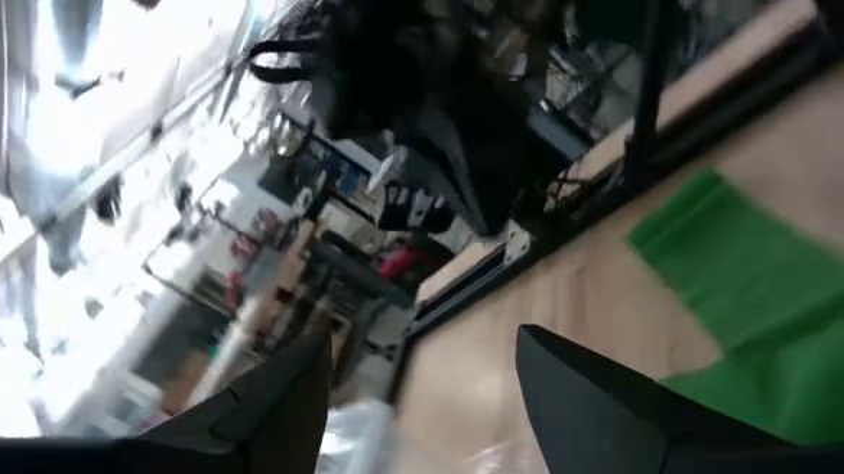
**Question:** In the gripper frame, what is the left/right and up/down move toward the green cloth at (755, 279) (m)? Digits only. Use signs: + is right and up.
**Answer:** [0.292, -0.086]

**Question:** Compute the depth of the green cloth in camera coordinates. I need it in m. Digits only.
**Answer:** 0.378

